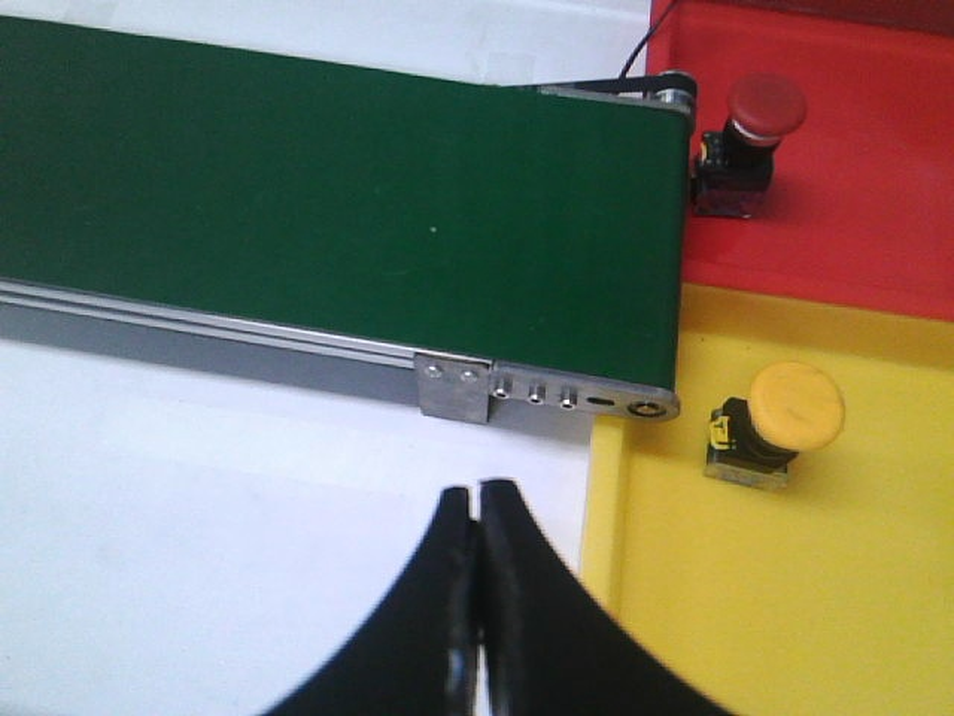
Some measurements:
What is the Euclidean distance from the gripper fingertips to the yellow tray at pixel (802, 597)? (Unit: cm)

27.3cm from the fingertips.

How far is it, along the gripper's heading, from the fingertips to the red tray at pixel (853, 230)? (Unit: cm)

About 31.9cm along the axis.

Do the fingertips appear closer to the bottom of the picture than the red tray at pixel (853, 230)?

Yes.

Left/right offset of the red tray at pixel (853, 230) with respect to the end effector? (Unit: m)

Maybe 0.211m to the right.

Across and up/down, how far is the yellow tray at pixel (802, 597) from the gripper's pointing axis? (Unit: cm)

Go 14.4cm to the right and 15.3cm down.

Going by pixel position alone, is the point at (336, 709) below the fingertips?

Yes.

